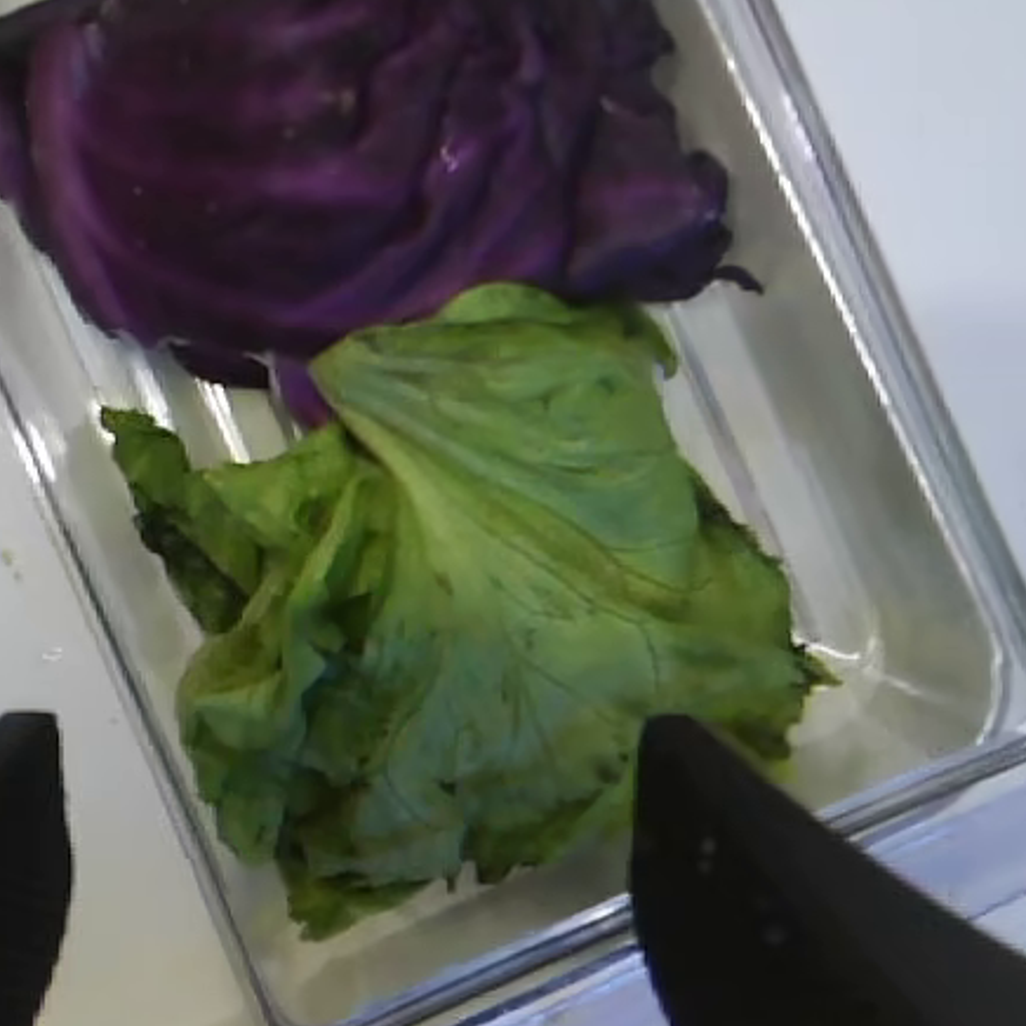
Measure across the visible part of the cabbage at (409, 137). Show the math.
Actual span ≈ 11.3 cm
Endpoints: (41, 249), (658, 62)
Apparent span = √((658 - 41)² + (249 - 62)²) = 645 px
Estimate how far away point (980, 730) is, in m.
0.225
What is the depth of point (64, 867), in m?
0.110
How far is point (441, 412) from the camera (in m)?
0.193
